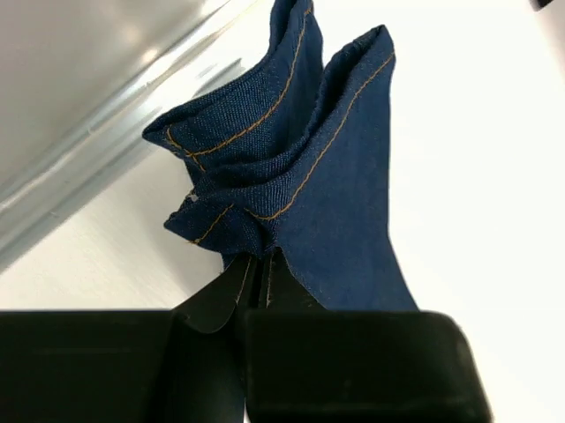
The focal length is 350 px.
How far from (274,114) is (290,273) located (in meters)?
0.059

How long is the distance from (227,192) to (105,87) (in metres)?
0.256

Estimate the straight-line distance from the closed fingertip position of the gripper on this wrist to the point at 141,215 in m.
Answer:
0.211

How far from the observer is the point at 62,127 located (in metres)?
0.312

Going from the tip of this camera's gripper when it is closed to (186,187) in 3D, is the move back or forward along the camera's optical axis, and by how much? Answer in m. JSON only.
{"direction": "forward", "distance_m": 0.172}

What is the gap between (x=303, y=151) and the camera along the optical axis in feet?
0.439

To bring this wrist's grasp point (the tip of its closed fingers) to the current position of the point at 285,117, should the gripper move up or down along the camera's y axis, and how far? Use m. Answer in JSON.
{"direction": "up", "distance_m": 0.055}

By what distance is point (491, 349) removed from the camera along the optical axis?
40.5 cm

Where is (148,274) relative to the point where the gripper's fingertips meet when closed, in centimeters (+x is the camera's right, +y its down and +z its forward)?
(-11.8, 4.1, 18.7)

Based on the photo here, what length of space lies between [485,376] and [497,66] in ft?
1.153

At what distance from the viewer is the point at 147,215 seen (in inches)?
12.72

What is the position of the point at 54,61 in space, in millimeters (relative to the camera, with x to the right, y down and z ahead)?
(-193, -134, 298)

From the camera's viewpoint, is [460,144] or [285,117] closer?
[285,117]

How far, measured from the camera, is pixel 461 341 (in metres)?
0.034

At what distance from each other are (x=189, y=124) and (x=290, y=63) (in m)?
0.047

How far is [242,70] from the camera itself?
31.6 cm

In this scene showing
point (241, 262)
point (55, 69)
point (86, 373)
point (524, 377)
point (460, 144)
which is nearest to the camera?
point (86, 373)

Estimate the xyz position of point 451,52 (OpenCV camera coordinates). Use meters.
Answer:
(0.166, -0.153, 0.323)

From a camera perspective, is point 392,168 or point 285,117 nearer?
point 285,117

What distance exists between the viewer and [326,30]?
309mm

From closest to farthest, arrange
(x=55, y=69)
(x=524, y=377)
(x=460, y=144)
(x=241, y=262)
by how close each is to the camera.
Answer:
(x=241, y=262) < (x=55, y=69) < (x=460, y=144) < (x=524, y=377)

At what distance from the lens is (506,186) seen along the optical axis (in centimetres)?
36.0

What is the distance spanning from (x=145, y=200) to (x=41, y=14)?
0.179 m

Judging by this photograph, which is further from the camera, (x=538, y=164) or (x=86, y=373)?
(x=538, y=164)

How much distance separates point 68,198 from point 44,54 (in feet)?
0.417

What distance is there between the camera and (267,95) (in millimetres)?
123

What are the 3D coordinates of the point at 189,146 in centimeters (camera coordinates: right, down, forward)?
(-3.1, -2.4, 12.3)
